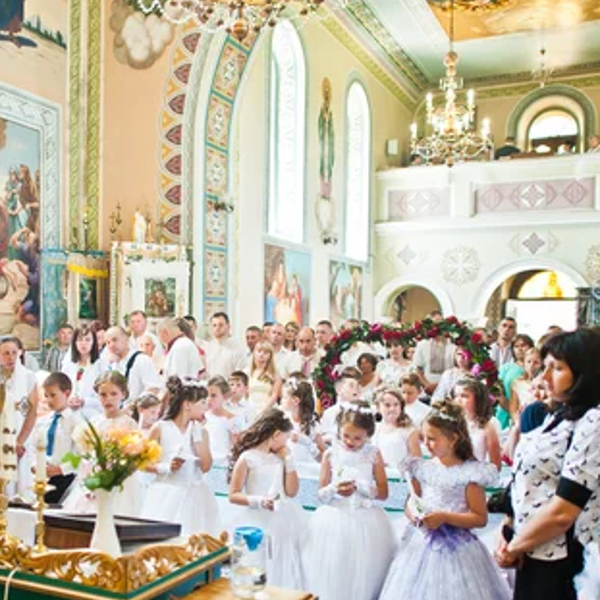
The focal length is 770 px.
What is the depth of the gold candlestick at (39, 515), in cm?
311.5
